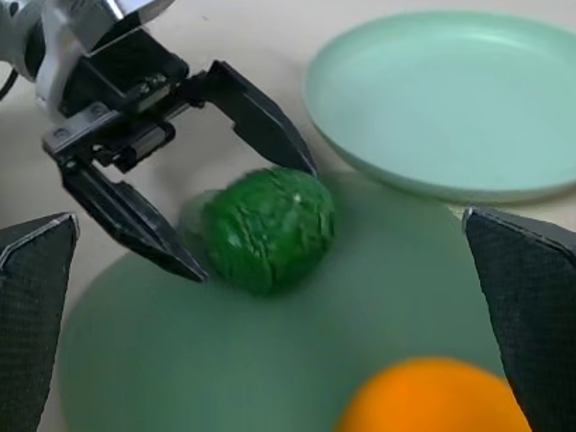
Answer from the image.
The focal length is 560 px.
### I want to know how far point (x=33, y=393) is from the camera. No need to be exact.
Around 8 cm.

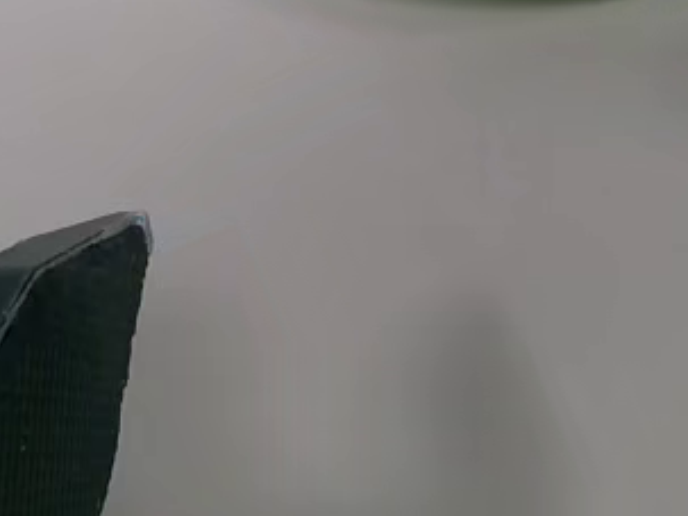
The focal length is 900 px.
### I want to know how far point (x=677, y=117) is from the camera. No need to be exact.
Around 21 cm.

